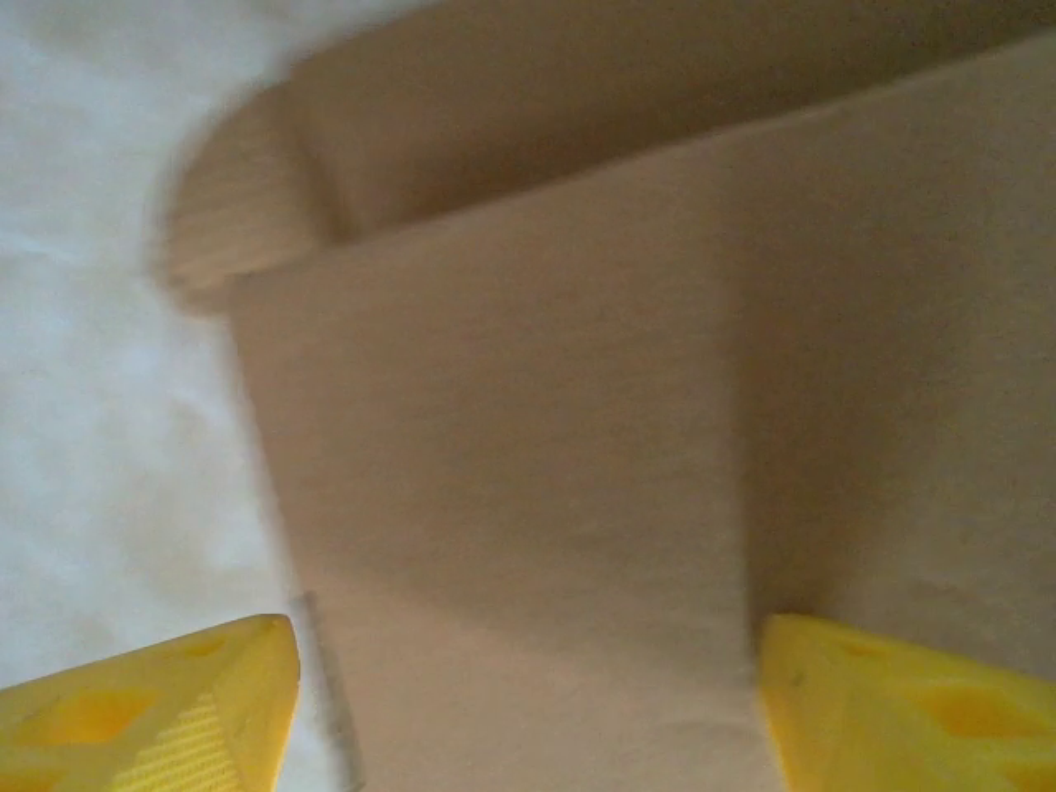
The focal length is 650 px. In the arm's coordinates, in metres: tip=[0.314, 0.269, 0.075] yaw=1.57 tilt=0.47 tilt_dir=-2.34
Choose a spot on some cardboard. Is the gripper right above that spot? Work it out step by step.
Cardboard: pixel (665, 396)
Spot straight below the gripper: (543, 632)
Gap right in the image ≈ 0.017 m
Gap up in the image ≈ 0.036 m
Image right, in the arm's axes = (cos(yaw), sin(yaw)) = (cos(1.57), sin(1.57)) = (0.001, 1.000)
Image up, in the arm's axes = (-sin(yaw), cos(yaw)) = (-1.000, 0.001)
Move = gap right × image right + gap up × image up = 0.017 × (0.001, 1.000) + 0.036 × (-1.000, 0.001) = (-0.036, 0.017) m
Goal = tip + move = (0.314, 0.269) + (-0.036, 0.017) = (0.278, 0.286) m
Length of the move = √((-0.036)² + 0.017²) = 0.040 m
Lined up (within 0.02 m)? 0.040 ≥ 0.02, so no
